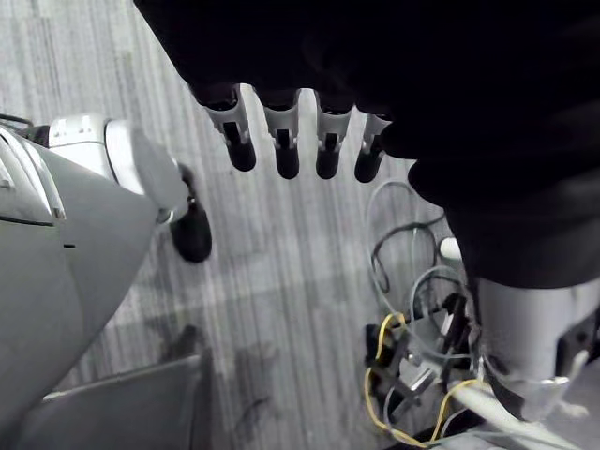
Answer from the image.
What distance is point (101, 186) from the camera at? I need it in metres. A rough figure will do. 0.19 meters
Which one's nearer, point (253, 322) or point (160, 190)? point (160, 190)
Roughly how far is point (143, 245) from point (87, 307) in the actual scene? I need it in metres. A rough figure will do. 0.09 meters
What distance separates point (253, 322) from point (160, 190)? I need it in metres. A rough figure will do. 0.35 meters
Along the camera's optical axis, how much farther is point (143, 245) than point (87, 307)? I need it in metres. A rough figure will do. 0.08 meters
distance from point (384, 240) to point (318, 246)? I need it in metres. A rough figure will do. 0.17 meters
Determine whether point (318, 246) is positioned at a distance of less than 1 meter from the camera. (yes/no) yes
